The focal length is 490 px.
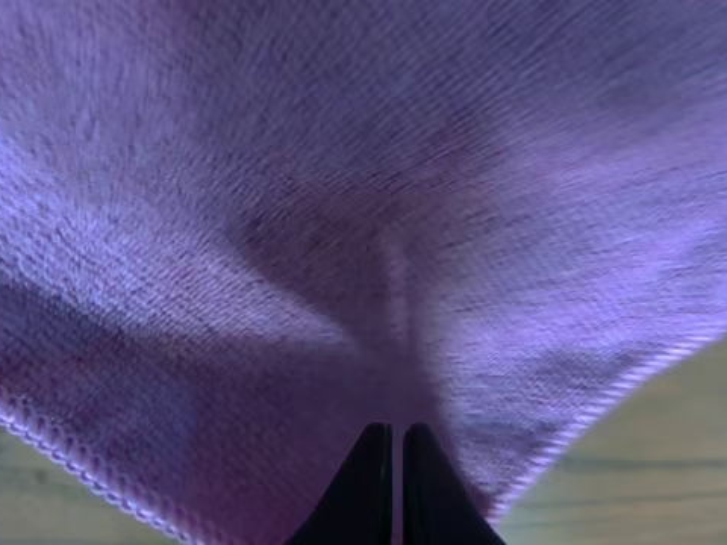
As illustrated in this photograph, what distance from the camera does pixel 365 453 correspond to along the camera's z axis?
0.256ft

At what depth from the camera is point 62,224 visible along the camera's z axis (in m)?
0.092

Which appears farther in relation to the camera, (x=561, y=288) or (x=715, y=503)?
(x=715, y=503)

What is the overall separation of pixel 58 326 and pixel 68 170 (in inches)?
1.31

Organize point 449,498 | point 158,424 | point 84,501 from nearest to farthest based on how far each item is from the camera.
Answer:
point 449,498 < point 158,424 < point 84,501

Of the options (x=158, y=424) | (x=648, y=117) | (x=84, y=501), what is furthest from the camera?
(x=84, y=501)

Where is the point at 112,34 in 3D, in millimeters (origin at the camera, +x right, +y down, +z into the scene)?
(-37, -36, 75)

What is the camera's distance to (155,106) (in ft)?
0.266

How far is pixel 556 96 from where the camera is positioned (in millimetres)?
81

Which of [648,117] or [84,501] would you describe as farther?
[84,501]

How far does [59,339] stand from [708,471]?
17.4 cm

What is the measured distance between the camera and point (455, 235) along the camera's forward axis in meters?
0.096

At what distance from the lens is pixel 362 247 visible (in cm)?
9.7

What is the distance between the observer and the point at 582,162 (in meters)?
0.088

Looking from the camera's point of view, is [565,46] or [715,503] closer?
[565,46]

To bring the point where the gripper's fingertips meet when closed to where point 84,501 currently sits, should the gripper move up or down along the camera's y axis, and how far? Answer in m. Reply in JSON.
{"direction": "down", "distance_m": 0.029}

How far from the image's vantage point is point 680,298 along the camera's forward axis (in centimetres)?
10.3

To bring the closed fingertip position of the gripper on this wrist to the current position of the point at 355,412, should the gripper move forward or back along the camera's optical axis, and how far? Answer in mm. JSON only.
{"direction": "forward", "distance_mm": 20}

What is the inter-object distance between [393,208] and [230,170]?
0.097 feet

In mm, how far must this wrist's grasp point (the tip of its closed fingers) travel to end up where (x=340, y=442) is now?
24

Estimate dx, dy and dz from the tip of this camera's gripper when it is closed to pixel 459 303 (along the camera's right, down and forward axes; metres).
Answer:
(0.015, -0.027, 0.009)

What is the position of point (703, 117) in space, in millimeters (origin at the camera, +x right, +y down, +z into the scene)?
(61, -28, 84)

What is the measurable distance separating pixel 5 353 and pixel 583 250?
11.5cm

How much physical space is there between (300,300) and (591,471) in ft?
0.328

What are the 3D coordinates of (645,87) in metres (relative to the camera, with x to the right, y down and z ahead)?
(0.048, -0.032, 0.081)

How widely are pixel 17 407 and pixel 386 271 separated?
0.075 metres

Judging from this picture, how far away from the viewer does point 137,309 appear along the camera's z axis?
0.102 metres
